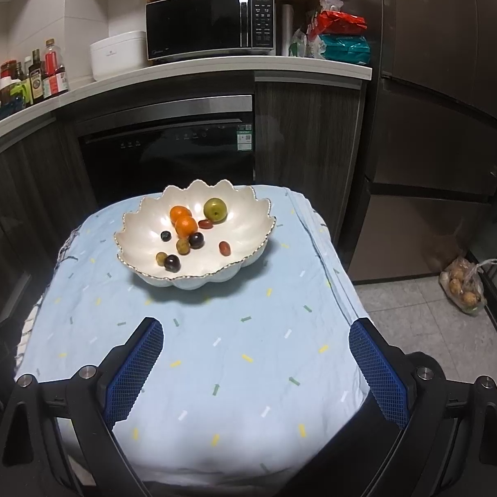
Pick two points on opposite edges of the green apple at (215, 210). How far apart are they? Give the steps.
True size ≈ 5.3 cm
Edges: (215, 197), (215, 223)
Size in the image = 223 − 197 = 26 px
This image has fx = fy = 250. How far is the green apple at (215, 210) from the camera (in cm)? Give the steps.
Distance from the camera = focal length × true size ÷ size in the image = 250 × 5.3 ÷ 26 = 51.0 cm
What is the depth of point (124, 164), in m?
0.720
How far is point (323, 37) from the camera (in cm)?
51.4
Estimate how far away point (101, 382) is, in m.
0.060
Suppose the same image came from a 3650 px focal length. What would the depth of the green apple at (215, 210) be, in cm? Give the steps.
Distance from the camera = focal length × true size ÷ size in the image = 3650 × 5.3 ÷ 26 = 744.0 cm
